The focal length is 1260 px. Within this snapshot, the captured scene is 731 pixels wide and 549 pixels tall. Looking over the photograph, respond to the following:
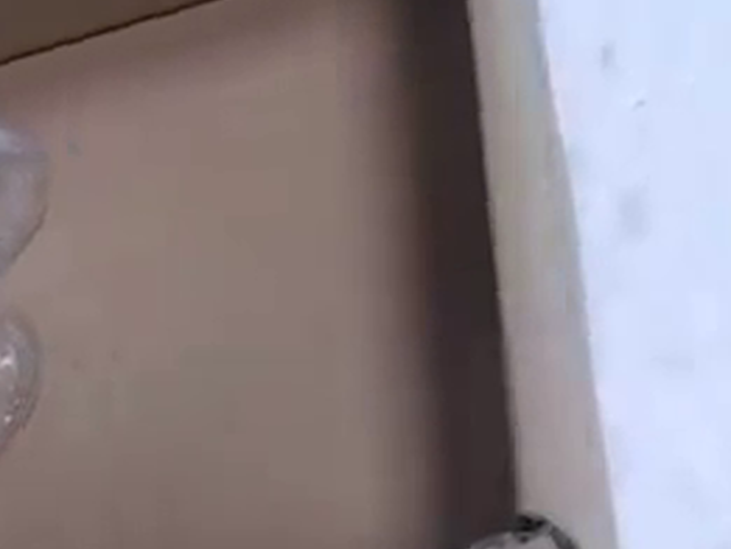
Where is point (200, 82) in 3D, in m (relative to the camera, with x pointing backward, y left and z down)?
(-0.280, 0.034, -0.040)

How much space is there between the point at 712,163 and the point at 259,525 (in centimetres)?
10.4

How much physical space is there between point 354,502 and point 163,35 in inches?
4.82

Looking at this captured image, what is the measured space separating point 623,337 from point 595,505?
0.043 meters

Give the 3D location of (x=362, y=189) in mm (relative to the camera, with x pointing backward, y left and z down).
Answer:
(-252, 0, -16)

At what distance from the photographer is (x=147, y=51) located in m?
0.290

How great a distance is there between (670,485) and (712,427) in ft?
0.040

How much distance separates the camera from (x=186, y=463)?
235 mm

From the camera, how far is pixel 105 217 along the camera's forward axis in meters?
0.271

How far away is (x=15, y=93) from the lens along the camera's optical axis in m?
0.297

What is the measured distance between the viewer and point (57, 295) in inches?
10.41

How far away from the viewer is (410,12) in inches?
10.62

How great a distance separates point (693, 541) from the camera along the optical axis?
19.3 centimetres

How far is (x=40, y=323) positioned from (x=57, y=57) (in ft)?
0.221

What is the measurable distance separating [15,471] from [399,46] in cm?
11.3

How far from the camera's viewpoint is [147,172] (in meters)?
0.273

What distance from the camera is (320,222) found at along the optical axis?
25.2 cm

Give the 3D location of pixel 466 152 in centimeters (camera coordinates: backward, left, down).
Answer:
(-24.8, -2.0, -2.3)
